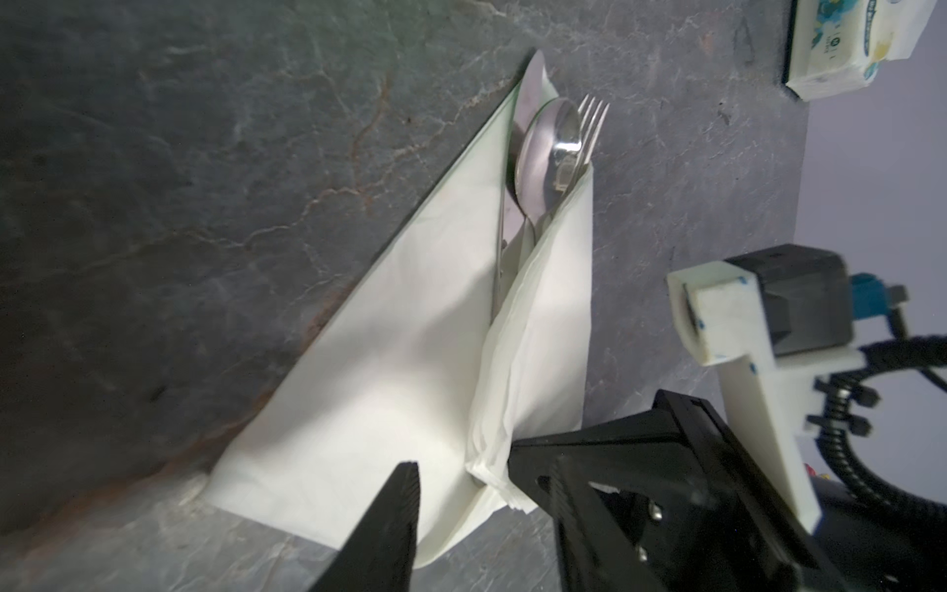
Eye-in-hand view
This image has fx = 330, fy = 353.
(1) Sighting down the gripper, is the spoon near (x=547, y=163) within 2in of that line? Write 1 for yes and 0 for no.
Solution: 0
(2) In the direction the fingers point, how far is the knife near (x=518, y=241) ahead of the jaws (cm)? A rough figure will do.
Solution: 9
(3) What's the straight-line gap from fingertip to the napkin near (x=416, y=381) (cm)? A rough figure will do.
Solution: 5
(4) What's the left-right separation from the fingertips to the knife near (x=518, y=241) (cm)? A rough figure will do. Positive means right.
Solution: +2
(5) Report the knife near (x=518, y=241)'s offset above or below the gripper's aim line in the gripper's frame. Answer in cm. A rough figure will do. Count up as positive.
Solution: +4
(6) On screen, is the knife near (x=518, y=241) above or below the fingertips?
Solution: above
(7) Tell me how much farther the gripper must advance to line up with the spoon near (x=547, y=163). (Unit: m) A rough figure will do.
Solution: 0.09
